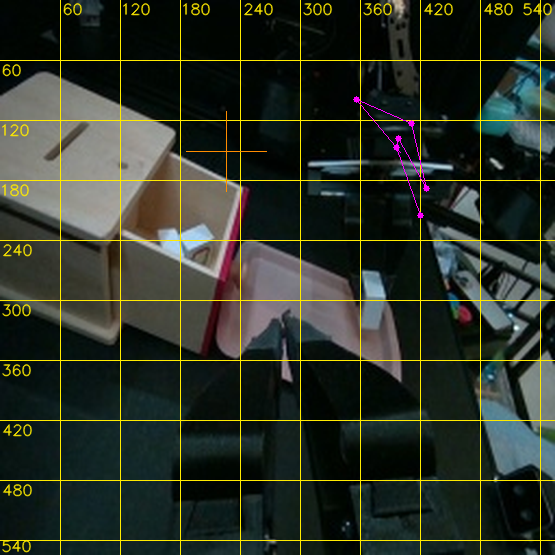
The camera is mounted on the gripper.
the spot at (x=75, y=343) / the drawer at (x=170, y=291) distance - 11 centimeters
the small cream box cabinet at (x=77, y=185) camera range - 31 centimeters
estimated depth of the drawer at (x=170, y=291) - 33 centimeters
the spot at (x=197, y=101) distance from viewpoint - 68 centimeters
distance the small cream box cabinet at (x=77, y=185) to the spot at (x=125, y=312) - 11 centimeters
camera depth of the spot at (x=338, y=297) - 49 centimeters
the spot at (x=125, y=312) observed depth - 36 centimeters
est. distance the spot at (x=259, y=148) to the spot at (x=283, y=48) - 13 centimeters
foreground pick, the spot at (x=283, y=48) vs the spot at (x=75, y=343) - the spot at (x=75, y=343)
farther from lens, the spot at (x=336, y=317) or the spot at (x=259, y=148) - the spot at (x=259, y=148)
